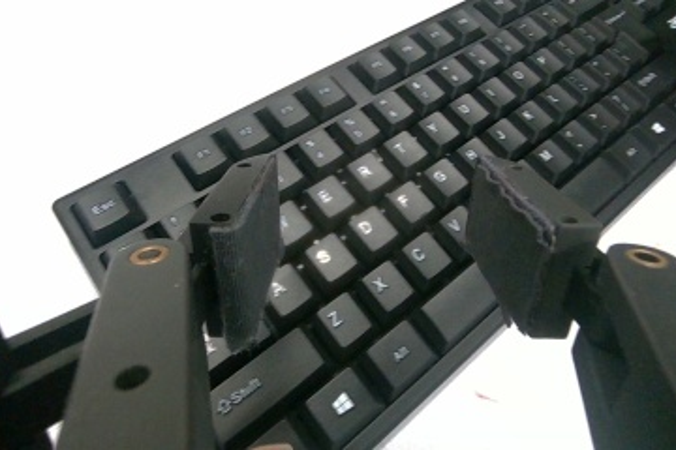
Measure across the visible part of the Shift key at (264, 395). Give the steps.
Actual size ≈ 1.5 cm
Endpoints: (244, 368), (276, 410)
Apparent size = √((276 - 244)² + (410 - 368)²) = 53 px
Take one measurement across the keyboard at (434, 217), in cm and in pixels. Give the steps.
Actual size ≈ 13.2 cm
Endpoints: (353, 54), (493, 334)
Apparent size = √((493 - 353)² + (334 - 54)²) = 313 px
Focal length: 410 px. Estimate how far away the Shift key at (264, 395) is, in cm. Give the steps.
Distance from the camera = focal length · actual size / apparent size = 410 · 1.5 / 53 = 11.6 cm
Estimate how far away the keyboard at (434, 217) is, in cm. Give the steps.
Distance from the camera = focal length · actual size / apparent size = 410 · 13.2 / 313 = 17.3 cm
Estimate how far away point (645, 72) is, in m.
0.204
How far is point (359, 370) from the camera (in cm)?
12.9
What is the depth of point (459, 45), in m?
0.197
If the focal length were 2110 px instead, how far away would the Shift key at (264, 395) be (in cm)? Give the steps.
Distance from the camera = focal length · actual size / apparent size = 2110 · 1.5 / 53 = 59.7 cm
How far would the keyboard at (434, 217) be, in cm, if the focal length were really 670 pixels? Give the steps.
Distance from the camera = focal length · actual size / apparent size = 670 · 13.2 / 313 = 28.3 cm
